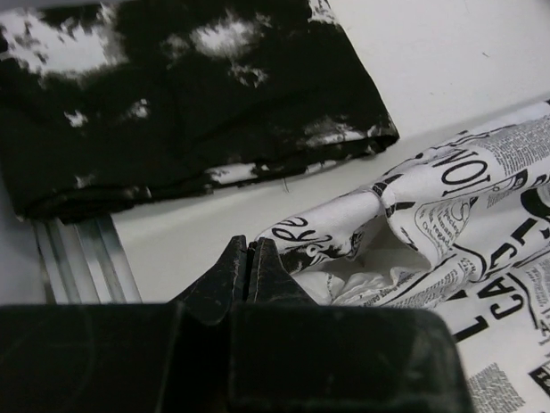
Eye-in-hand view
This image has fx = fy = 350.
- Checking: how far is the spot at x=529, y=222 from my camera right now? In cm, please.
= 31.0
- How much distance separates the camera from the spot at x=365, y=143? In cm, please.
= 34.3
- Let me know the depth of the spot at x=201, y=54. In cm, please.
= 32.5
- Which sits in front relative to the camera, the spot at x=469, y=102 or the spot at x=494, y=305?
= spot at x=494, y=305
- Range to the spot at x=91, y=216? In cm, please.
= 28.3
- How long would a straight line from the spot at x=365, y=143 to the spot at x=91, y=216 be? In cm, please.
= 25.6
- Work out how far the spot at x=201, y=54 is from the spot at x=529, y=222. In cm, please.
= 33.3
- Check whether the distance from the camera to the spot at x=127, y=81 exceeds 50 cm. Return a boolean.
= False
